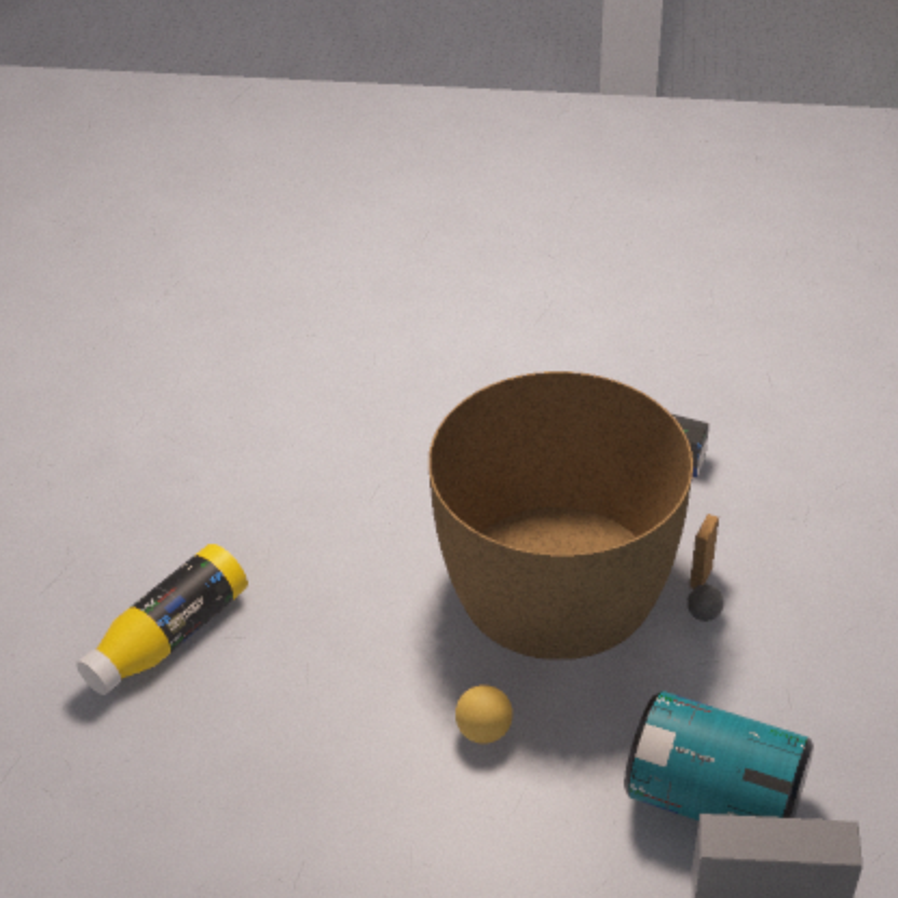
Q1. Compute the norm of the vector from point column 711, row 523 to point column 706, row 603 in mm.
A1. approximately 60 mm

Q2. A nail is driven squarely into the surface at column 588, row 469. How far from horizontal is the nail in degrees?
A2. approximately 11 degrees

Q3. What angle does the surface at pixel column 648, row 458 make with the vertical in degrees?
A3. approximately 5 degrees

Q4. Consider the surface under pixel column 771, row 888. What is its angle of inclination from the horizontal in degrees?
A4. approximately 90 degrees

